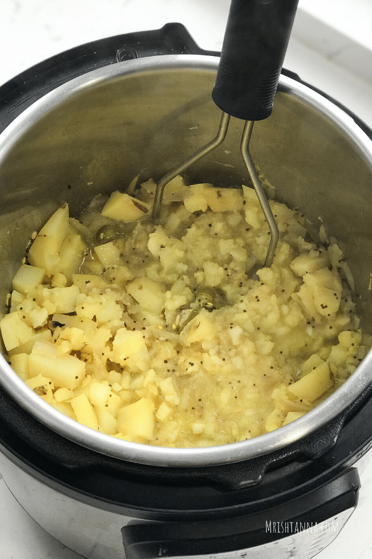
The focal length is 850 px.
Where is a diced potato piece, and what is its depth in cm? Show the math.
Pixel: (50, 241)
Edge pixels: (39, 267), (66, 204)
Size in pixels = sqrt((66 - 39)^2 + (267 - 204)^2) = 69 px
True size: about 4.1 cm
Depth = focal length * true size / size in pixels = 850 * 4.1 / 69 = 50.5 cm
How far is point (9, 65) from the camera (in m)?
0.583
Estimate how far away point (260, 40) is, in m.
0.385
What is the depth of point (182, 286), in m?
0.512
